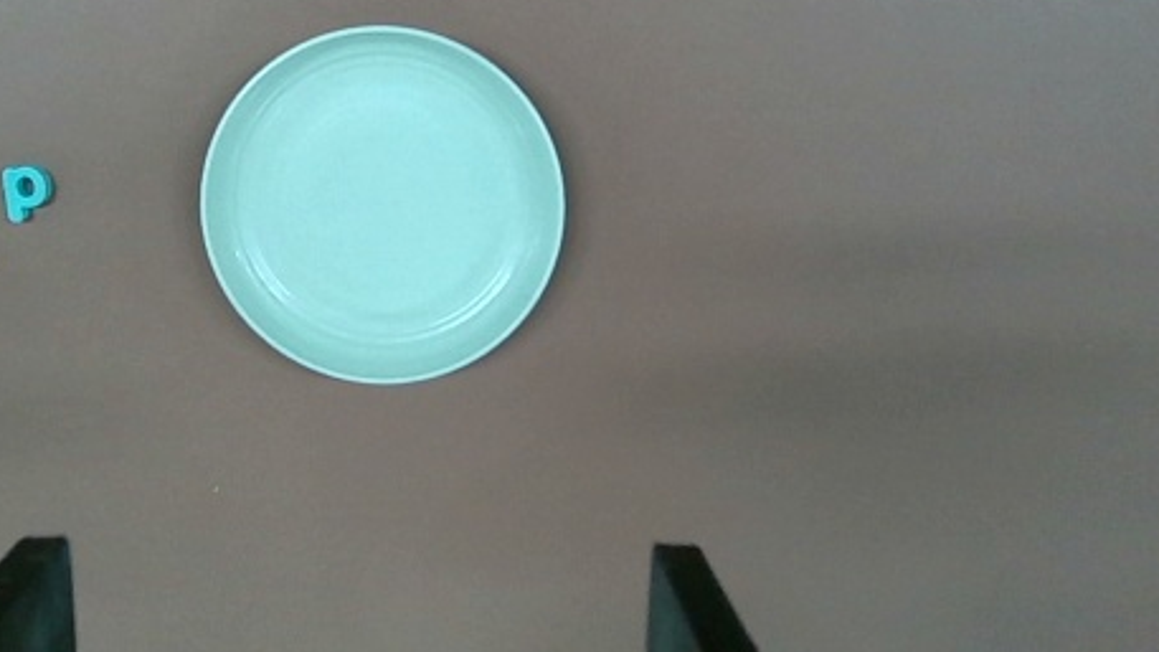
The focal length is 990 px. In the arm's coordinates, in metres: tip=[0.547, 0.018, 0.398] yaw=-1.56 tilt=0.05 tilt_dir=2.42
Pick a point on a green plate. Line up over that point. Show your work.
Green plate: at (384, 204)
Where the gripper would land: (432, 208)
Error right in the picture ≈ -0.027 m
Error up in the picture ≈ 0.002 m
Picture right, in the arm's axes = (cos(yaw), sin(yaw)) = (cos(-1.56), sin(-1.56)) = (0.011, -1.000)
Picture up, in the arm's axes = (-sin(yaw), cos(yaw)) = (1.000, 0.011)
Move = error right × picture right + error up × picture up = -0.027 × (0.011, -1.000) + 0.002 × (1.000, 0.011) = (0.002, 0.027) m
New position = tip + move = (0.547, 0.018) + (0.002, 0.027) = (0.549, 0.045) m
Distance to move = √(0.002² + 0.027²) = 0.027 m
Lined up before the move (within 0.02 m)? 0.027 ≥ 0.02, so no
